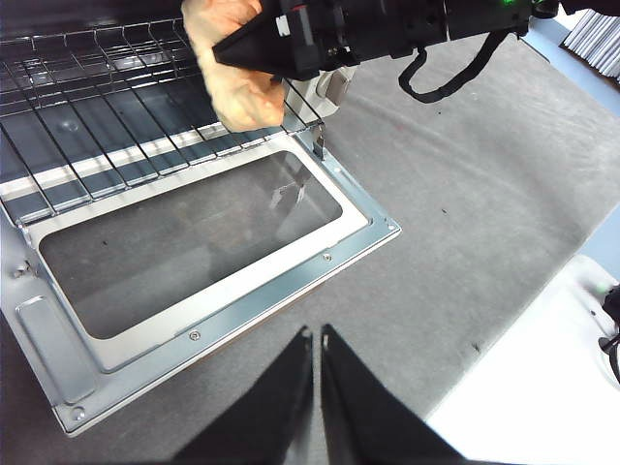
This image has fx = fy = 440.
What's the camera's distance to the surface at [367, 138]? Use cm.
I'd say 53.5 cm.
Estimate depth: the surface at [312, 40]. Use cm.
Approximately 25.7 cm.
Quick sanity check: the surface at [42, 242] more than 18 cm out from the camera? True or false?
True.
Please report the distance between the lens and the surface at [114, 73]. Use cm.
The surface at [114, 73] sits about 42.8 cm away.
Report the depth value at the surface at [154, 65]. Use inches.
Depth: 17.8 in.
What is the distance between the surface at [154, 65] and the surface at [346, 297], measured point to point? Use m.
About 0.306 m.
